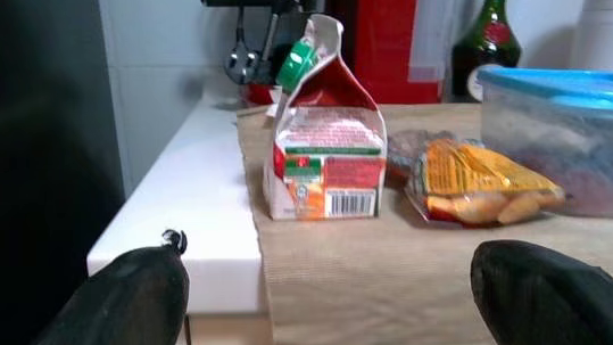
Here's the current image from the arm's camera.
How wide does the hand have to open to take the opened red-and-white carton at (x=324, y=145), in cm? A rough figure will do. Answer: 6 centimetres.
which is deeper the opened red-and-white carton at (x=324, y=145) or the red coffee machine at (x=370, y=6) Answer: The red coffee machine.
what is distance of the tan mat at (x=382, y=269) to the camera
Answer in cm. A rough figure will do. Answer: 25 centimetres.
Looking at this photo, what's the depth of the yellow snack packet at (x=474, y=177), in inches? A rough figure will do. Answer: 11 inches.
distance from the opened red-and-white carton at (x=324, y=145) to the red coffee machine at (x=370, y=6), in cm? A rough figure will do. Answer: 33 centimetres.
